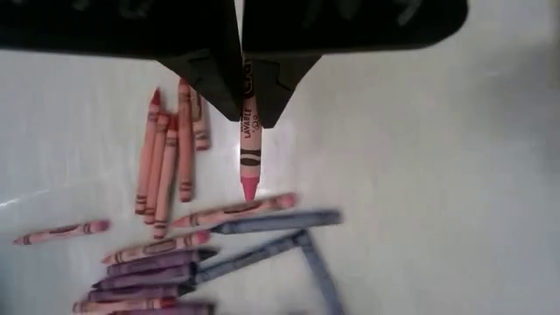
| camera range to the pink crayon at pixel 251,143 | 10.1 cm |
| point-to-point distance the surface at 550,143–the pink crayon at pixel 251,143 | 15.7 cm |
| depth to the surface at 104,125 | 21.6 cm |
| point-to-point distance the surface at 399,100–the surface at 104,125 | 20.9 cm |
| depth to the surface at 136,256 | 21.7 cm |
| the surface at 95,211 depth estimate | 23.0 cm |
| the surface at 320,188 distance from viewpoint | 18.1 cm |
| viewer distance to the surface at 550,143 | 14.5 cm |
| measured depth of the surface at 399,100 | 15.9 cm |
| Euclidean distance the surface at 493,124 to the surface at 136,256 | 25.3 cm |
